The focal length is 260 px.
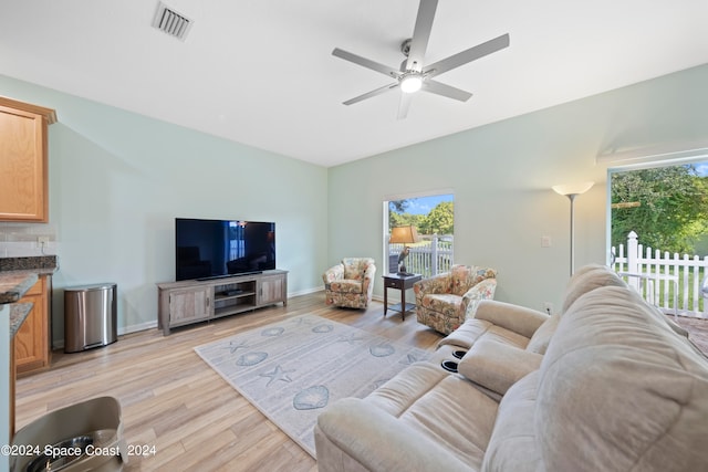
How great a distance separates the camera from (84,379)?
2158 millimetres

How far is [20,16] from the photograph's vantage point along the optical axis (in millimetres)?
1780

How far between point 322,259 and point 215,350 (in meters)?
3.06

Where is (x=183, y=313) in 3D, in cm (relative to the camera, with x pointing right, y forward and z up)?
(-212, 317, -96)

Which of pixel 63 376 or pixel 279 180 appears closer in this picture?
pixel 63 376

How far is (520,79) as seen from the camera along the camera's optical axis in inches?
97.1

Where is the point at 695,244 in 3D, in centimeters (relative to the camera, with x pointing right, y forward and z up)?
(382, 287, -10)

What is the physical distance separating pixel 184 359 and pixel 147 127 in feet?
9.46

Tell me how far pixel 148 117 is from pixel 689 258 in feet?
22.3

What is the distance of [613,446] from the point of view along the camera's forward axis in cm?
42

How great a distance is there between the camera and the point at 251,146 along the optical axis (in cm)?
431

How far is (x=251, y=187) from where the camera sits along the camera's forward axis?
434 cm

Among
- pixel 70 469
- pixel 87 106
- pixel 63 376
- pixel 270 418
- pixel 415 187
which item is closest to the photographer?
pixel 70 469

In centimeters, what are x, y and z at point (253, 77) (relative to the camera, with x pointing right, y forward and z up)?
(-96, 245, 152)

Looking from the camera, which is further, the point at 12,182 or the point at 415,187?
the point at 415,187

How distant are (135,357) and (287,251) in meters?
2.67

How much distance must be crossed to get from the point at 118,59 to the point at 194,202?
1.84 m

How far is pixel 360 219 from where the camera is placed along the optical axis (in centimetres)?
501

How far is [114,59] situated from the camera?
7.25 feet

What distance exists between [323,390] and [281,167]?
388 cm

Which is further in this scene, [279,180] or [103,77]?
[279,180]

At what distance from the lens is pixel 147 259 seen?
3.31 m

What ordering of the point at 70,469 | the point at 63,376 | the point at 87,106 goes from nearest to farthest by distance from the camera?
the point at 70,469, the point at 63,376, the point at 87,106
